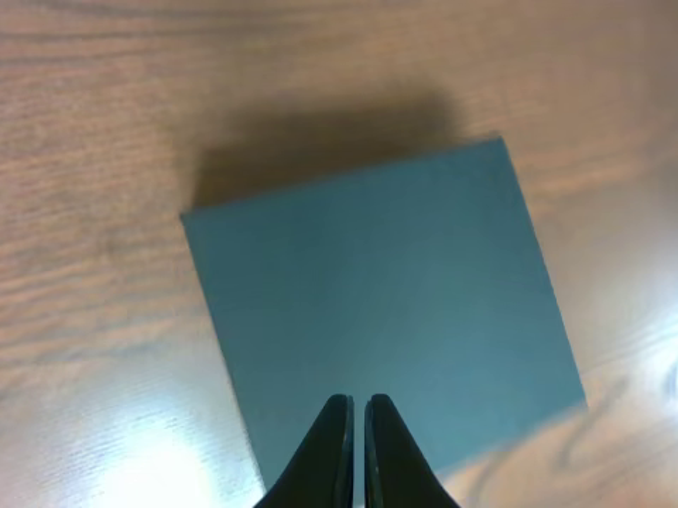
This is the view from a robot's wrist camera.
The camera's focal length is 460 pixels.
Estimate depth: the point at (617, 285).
16.5 inches

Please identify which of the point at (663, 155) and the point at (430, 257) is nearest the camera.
the point at (430, 257)

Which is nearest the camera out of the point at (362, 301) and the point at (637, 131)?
the point at (362, 301)

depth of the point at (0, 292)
11.6 inches

